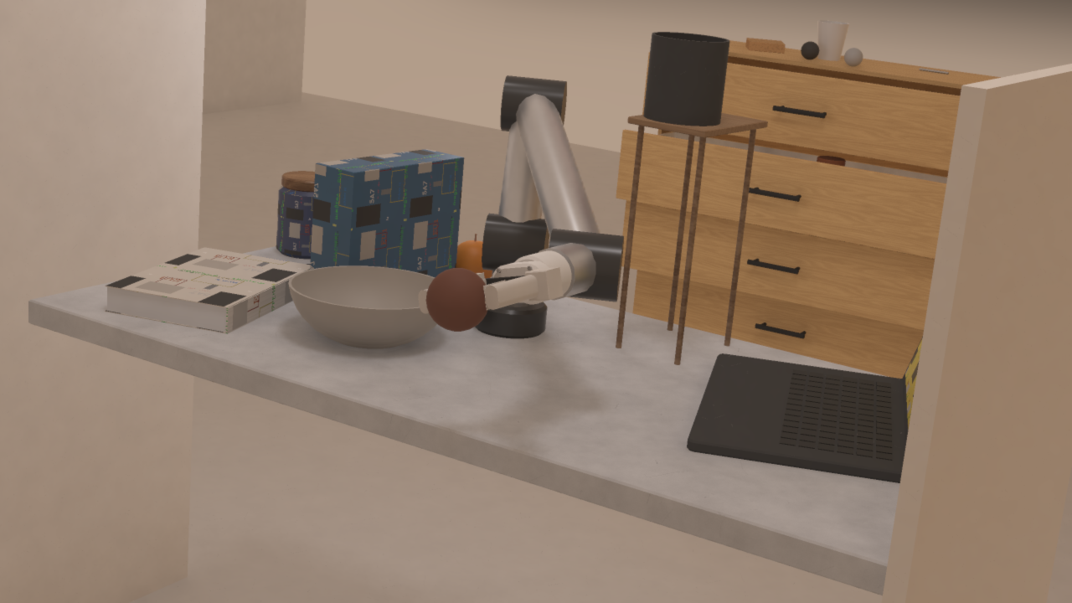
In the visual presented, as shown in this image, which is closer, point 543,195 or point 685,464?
point 685,464

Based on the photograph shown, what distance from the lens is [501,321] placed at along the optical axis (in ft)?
6.273

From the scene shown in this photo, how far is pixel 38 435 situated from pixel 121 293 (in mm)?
523

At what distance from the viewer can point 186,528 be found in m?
2.612

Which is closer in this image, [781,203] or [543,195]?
[543,195]

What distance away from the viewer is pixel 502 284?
1427 mm

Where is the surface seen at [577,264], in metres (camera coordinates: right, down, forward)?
(0.041, -0.037, 1.580)

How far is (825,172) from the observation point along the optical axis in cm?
324.6

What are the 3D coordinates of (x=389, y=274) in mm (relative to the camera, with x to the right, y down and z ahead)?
(-178, -33, 1944)

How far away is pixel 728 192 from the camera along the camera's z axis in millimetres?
3357

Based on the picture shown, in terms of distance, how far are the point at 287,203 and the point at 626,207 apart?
1.458 metres

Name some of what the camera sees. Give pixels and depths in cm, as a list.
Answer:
- laptop [806,416]: 169.0 cm
- ball [456,300]: 140.7 cm

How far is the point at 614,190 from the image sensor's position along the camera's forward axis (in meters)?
6.190

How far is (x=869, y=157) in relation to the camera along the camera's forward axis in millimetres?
3291

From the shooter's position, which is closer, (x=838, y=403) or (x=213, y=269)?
(x=838, y=403)

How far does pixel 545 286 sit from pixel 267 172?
4615mm

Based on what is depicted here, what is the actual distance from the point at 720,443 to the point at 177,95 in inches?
45.72

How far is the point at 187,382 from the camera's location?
2.539 metres
